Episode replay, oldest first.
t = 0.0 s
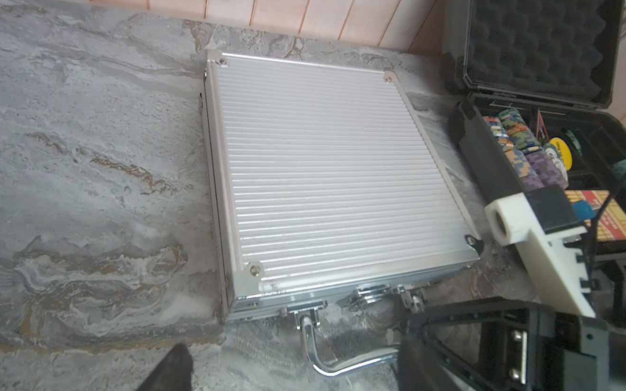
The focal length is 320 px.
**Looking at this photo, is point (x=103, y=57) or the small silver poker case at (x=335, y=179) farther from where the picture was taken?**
point (x=103, y=57)

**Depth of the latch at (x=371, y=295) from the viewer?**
0.232 meters

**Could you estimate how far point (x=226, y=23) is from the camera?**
0.430 meters

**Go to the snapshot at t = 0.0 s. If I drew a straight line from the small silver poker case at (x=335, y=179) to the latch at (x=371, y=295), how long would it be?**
0.081 meters

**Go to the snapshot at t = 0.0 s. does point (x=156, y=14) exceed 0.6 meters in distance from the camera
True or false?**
false

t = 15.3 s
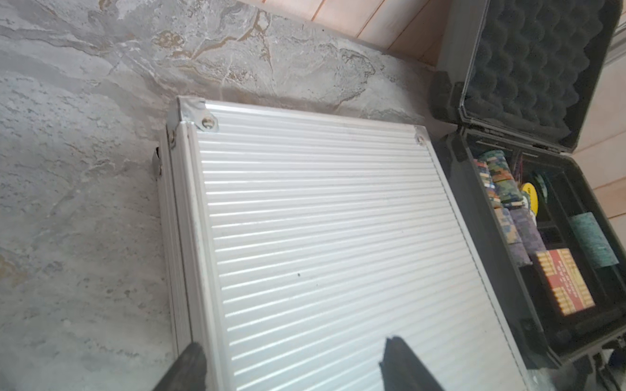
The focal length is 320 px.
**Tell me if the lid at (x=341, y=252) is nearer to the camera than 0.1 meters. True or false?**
false

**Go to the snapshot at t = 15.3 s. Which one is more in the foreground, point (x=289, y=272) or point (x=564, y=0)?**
point (x=289, y=272)

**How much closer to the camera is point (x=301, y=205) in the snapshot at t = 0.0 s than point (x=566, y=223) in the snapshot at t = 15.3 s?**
0.239 meters

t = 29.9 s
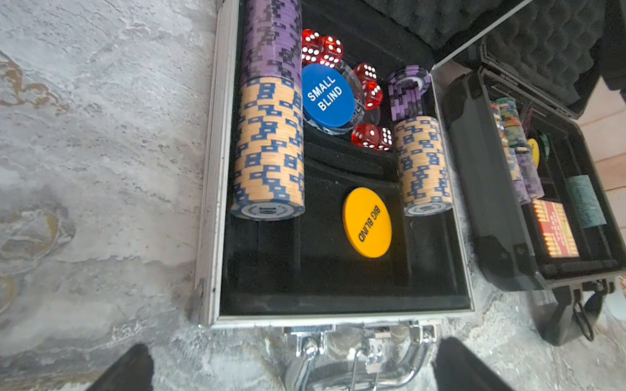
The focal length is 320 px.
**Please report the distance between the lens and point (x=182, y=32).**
0.194 meters

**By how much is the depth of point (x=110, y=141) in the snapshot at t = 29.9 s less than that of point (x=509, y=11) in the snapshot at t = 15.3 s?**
0.203 meters

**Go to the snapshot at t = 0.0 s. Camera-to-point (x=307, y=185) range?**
0.232 meters

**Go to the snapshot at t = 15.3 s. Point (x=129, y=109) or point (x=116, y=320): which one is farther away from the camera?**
point (x=129, y=109)

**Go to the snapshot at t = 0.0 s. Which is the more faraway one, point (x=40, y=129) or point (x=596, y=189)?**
point (x=596, y=189)

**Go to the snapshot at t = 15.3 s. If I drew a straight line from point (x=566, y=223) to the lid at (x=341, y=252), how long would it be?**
0.440 meters

